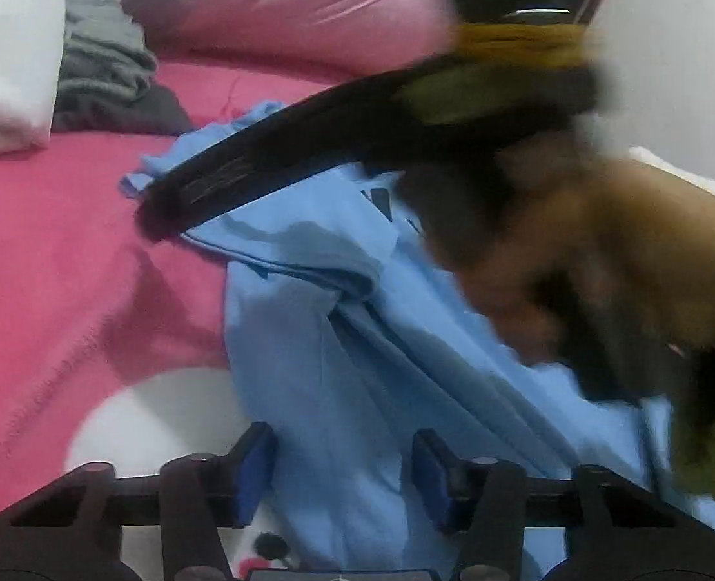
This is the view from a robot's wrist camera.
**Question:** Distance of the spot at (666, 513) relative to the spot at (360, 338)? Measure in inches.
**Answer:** 5.4 in

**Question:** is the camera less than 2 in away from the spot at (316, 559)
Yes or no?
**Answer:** no

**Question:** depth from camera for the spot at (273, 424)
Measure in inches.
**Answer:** 5.9 in

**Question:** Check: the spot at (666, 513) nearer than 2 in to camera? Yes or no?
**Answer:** no

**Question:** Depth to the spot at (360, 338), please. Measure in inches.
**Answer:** 7.6 in

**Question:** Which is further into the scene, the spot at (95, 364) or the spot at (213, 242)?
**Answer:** the spot at (213, 242)

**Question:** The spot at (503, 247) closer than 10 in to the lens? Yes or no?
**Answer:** yes

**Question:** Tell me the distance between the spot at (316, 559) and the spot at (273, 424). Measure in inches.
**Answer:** 1.8 in

